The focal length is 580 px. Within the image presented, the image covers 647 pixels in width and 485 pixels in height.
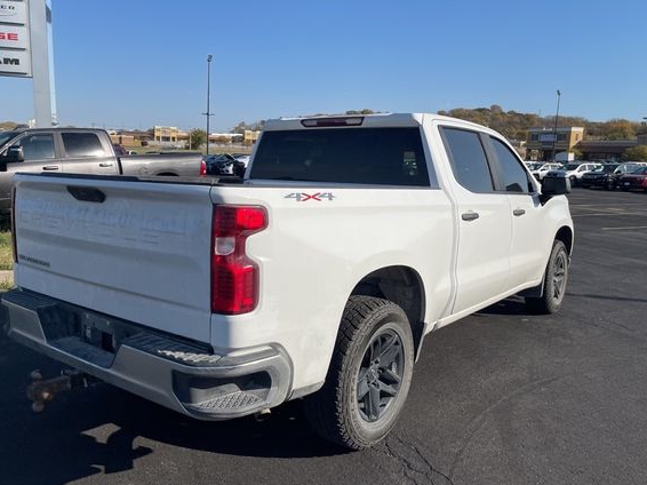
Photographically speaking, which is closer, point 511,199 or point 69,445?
point 69,445

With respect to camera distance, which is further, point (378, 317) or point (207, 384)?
point (378, 317)

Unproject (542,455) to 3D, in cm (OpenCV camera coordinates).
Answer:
(130, 127, 349)

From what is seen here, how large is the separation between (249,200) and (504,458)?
220 centimetres

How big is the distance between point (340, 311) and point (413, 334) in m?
1.14

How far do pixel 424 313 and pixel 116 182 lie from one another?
213cm

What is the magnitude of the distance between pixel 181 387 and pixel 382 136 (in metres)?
2.56

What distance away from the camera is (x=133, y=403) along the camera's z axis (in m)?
4.03

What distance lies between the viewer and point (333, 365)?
3144 mm

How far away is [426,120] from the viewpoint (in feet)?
14.1

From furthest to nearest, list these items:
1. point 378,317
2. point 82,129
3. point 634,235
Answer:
point 634,235
point 82,129
point 378,317

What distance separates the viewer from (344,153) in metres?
4.57

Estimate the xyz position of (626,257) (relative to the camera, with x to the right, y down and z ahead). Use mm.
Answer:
(5622, 284, 10875)

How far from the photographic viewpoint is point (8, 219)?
10.8 m

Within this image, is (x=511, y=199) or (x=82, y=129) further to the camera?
(x=82, y=129)

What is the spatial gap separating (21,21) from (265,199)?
17013 millimetres

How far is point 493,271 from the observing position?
187 inches

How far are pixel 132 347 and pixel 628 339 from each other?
495 cm

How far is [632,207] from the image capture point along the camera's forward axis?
25.2m

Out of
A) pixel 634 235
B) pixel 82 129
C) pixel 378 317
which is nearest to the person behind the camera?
pixel 378 317

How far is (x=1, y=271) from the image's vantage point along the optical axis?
7021mm

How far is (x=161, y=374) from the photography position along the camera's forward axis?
8.74 ft

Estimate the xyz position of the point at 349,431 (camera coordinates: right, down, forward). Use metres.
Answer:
(0.14, 1.06, 3.25)
